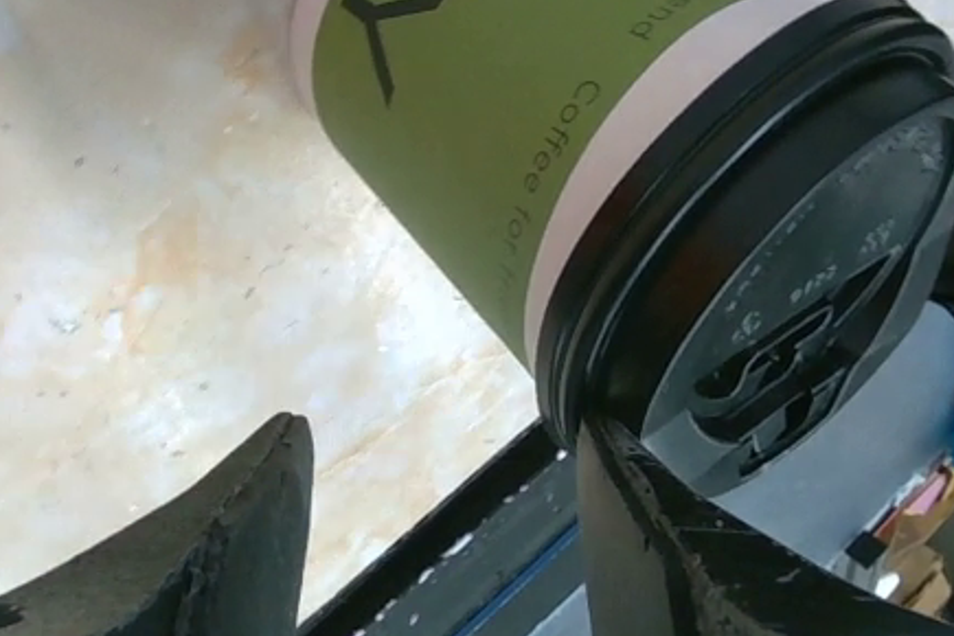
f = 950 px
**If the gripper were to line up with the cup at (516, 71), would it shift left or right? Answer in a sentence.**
To bring the tool in line with the cup at (516, 71), nudge it right.

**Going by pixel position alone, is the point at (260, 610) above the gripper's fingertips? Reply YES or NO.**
NO.

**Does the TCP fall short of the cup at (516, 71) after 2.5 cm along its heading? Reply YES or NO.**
YES

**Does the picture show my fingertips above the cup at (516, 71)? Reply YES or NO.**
NO.

